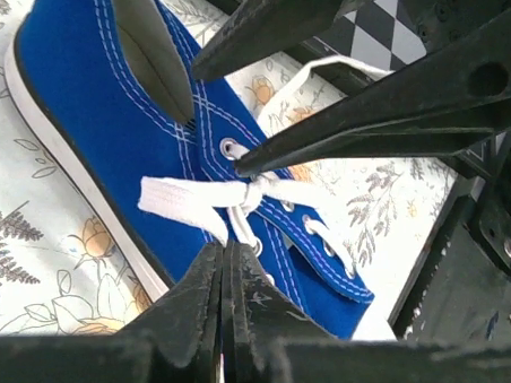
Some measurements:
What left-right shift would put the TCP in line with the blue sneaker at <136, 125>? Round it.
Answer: left: 4 centimeters
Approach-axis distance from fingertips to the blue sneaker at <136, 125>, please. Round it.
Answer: ~6 centimeters
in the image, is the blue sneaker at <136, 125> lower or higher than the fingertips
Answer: higher
